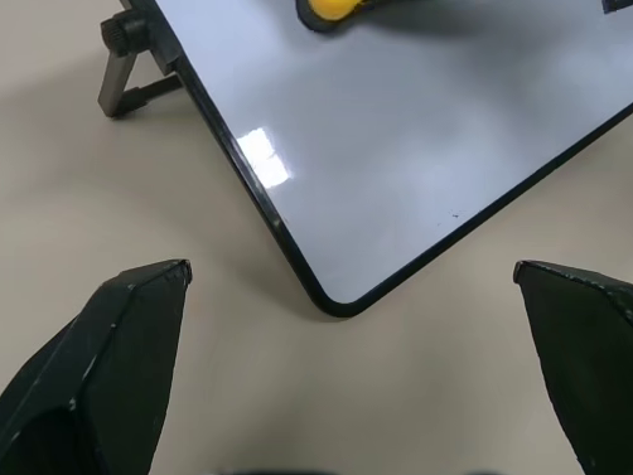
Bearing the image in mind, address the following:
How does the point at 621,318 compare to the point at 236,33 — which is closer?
the point at 621,318

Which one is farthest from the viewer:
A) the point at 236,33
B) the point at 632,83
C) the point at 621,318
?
the point at 632,83

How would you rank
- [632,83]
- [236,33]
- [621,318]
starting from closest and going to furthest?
[621,318], [236,33], [632,83]

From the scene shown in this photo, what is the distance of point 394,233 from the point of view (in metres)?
0.183

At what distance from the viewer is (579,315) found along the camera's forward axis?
0.268ft

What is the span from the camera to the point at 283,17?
7.05 inches

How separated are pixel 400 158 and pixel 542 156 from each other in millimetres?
70

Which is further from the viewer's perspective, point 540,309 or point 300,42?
point 300,42

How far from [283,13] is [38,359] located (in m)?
0.153

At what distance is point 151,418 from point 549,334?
0.071 meters

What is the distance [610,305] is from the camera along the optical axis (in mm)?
74

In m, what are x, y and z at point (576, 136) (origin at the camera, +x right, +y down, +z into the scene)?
(0.116, -0.045, 0.221)

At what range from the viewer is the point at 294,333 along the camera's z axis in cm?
18.8

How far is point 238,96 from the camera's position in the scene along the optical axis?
6.67 inches

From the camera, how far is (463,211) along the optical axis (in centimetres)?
19.5

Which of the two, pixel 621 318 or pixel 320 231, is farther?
pixel 320 231

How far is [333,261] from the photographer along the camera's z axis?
0.173m

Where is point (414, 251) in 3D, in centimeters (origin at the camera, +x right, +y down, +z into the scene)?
(3.6, 0.5, 18.4)

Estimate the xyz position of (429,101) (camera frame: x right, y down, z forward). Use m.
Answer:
(0.044, -0.054, 0.196)

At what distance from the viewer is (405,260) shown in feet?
0.598

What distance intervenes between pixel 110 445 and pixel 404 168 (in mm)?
147

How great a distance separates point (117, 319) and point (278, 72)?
12.8cm

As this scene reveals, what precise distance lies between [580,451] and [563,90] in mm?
187
